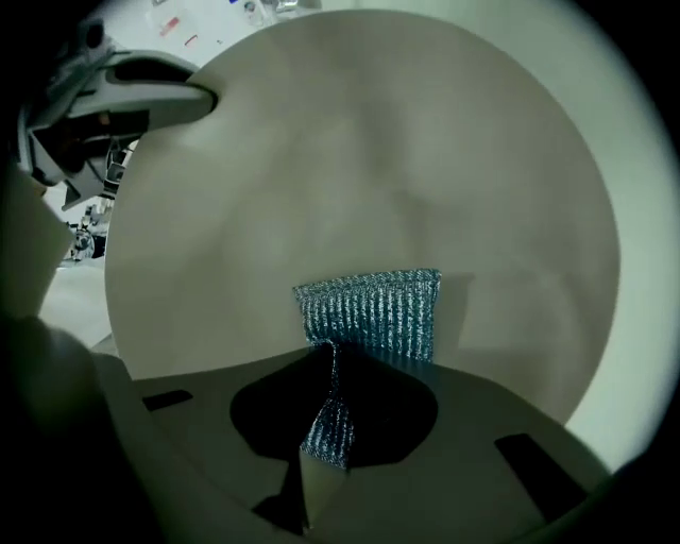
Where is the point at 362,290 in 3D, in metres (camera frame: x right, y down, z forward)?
(0.015, 0.014, 0.105)

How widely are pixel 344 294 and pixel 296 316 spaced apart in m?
0.039

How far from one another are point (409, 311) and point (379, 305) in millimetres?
20

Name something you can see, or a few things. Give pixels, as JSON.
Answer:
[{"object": "blue mesh scrubber", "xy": [372, 311]}, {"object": "pan", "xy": [361, 180]}]

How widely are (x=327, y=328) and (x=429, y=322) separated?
7.0 centimetres

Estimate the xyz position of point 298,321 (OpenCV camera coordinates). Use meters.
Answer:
(-0.031, 0.038, 0.113)

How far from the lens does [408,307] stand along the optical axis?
0.097m

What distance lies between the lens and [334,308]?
10.9 centimetres

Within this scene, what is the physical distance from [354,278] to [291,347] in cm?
7.3

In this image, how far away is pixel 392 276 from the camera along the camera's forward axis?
10.1cm

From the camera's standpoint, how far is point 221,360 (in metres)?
0.135

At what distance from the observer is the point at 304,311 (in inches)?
4.46

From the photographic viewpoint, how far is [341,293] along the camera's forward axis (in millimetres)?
108

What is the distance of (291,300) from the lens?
11.3 cm

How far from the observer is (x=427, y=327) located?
9.5cm
